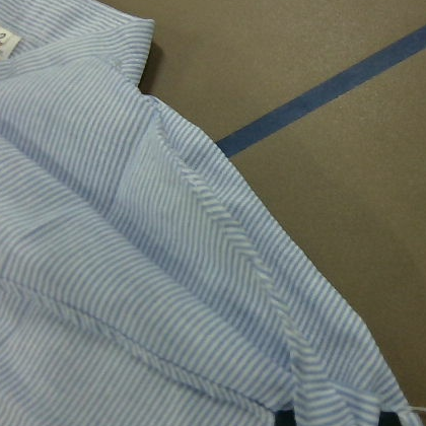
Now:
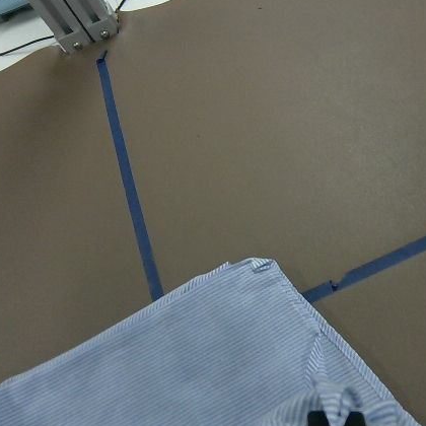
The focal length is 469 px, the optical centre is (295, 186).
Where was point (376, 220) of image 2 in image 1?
[260, 59]
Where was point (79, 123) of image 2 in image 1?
out of view
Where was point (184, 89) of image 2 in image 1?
out of view
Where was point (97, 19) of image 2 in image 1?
out of view
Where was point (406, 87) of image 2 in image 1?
out of view
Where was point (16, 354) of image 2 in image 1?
out of view
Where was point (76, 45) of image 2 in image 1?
out of view
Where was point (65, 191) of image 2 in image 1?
out of view
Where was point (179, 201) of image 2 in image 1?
out of view
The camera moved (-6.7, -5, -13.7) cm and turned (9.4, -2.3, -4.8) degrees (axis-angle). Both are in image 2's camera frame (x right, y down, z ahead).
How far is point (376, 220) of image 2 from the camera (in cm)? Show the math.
Match in image 1: (260, 59)
Lens distortion: small
Corrected for the turn = (260, 59) rotated by (-9.4, 2.3, 4.8) degrees = (287, 137)
Shift in x = 287 - 376 = -89 px
Pixels from centre = 287 - 295 = -8 px
Depth = (focal length × move right - pixels from centre × move ahead) / shift = (469 × (-6.7) - (-8) × (-13.7)) / (-89) = (-3142.3 - 109.6) / (-89) = -3251.9 / (-89) = 36.5 cm
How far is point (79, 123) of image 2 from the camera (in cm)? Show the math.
Match in image 1: out of view, so can't triangulate
Estimated depth ≈ 47.6 cm
